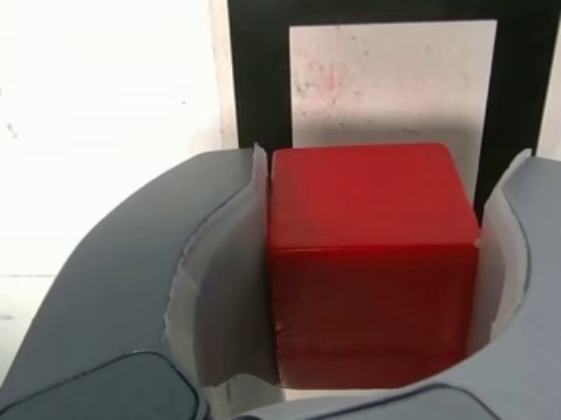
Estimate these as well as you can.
Depth estimate for point x=354, y=105, please.
19.8 cm
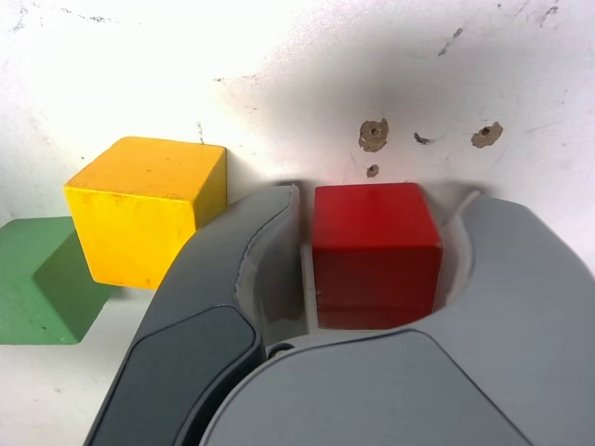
Depth estimate for the green cube near x=38, y=278, please.
13.5 cm
